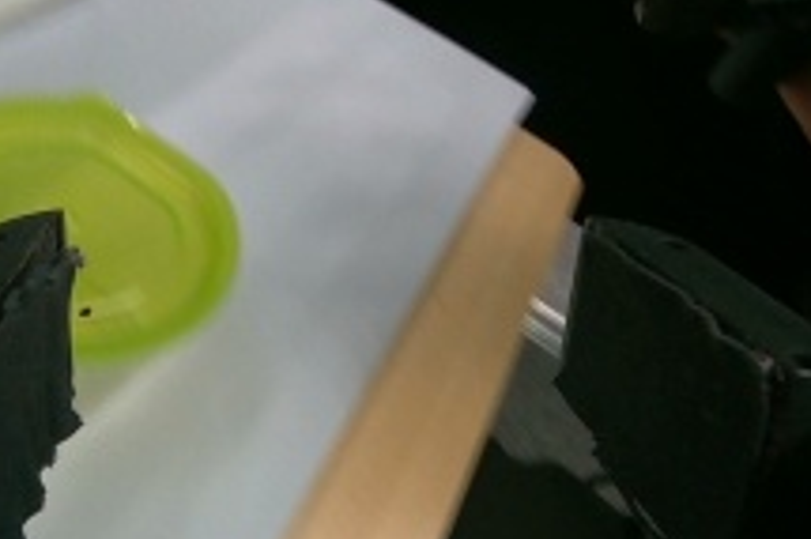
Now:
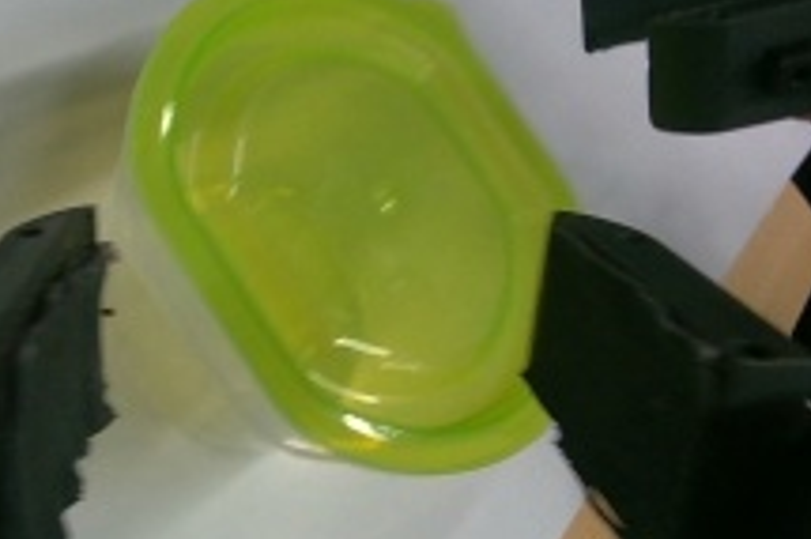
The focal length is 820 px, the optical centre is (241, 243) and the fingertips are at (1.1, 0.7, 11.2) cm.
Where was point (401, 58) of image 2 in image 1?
[68, 136]
